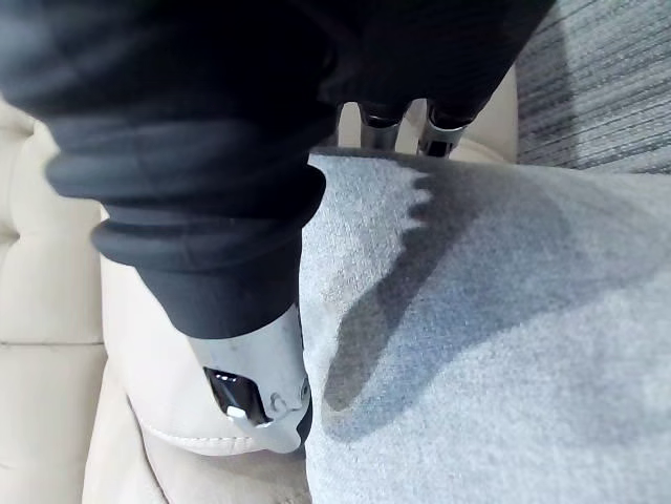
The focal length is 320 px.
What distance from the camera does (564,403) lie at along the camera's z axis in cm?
9.8

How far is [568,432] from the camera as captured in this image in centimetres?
9.5

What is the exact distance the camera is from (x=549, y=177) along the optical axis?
0.407 ft

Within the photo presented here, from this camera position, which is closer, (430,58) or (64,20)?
(64,20)

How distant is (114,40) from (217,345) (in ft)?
0.175

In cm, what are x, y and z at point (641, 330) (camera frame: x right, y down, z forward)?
(9.8, 2.1, 9.7)

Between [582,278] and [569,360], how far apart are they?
2.8 centimetres

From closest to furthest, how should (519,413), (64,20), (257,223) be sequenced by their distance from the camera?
(64,20) < (257,223) < (519,413)

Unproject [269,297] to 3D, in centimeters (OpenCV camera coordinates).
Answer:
(-1.2, 0.7, 6.6)

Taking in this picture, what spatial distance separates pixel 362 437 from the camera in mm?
109

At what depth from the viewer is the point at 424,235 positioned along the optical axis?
12.0 cm

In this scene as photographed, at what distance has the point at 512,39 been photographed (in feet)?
0.215

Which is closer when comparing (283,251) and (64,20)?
(64,20)

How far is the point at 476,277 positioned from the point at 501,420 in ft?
0.155

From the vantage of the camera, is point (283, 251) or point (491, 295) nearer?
point (283, 251)

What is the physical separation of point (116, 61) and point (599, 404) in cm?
14.0

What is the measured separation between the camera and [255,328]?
0.222ft

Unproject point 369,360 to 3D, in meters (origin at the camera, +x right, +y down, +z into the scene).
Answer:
(0.015, 0.035, 0.114)

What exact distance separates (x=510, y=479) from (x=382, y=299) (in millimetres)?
67

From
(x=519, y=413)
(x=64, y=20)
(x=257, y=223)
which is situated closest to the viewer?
(x=64, y=20)

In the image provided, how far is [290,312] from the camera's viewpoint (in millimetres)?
73

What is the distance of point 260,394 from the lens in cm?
7.7

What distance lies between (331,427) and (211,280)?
7.9cm
